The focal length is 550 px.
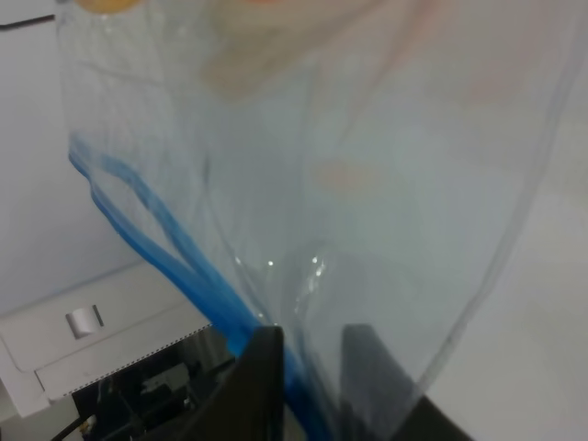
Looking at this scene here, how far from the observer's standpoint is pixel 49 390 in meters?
1.28

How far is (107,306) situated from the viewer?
4.086 feet

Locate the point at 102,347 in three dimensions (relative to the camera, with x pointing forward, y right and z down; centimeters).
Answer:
(129.4, -43.9, 28.7)

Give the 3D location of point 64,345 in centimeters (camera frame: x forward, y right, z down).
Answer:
(124.6, -50.6, 27.2)

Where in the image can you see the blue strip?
(156, 230)

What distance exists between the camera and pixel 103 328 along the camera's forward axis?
49.98 inches

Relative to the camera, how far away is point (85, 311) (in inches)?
48.40

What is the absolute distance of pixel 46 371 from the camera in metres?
1.25

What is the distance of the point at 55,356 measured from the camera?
4.086 ft

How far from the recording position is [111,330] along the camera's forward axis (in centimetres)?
128.2

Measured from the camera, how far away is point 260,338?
4.24 inches
